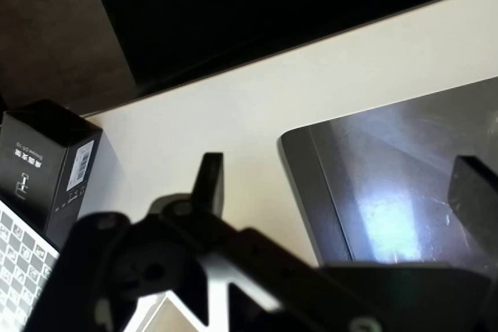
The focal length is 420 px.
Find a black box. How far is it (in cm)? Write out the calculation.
Location: (48, 145)
Opposite edges: (26, 217), (58, 105)
Apparent size = √((58 − 26)² + (217 − 105)²) = 116 px
Physical size ≈ 13.9 cm
Distance from the camera = focal length × physical size / apparent size = 420 × 13.9 / 116 = 50.3 cm
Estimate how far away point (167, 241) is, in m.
0.11
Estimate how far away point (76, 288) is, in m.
0.09
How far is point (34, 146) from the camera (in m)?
0.48
